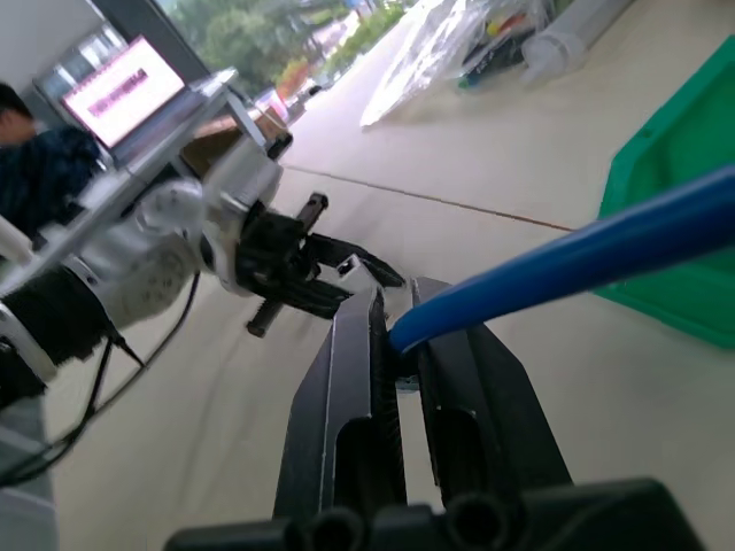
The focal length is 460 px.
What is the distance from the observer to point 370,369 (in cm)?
7.0

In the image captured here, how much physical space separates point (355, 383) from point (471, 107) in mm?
435

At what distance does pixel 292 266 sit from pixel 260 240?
2.8 centimetres

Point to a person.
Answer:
(45, 150)

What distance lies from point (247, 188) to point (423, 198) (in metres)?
0.150

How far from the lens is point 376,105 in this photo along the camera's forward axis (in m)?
0.554

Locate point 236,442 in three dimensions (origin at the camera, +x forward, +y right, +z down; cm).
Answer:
(30.8, -8.6, 11.4)

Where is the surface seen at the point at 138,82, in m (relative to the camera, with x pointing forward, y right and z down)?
(1.379, -0.689, -0.597)

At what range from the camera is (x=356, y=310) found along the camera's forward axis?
0.086m

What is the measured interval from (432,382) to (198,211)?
27.8 centimetres

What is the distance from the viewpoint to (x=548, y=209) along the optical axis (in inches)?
11.98

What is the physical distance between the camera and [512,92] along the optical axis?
0.432 metres

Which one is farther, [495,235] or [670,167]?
[495,235]

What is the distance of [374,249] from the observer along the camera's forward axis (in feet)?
1.153

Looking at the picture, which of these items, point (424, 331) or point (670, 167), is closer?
point (424, 331)

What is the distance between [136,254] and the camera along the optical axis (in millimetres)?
309

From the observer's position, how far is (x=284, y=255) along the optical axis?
0.299 metres

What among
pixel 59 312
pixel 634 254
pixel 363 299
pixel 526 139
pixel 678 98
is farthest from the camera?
pixel 526 139
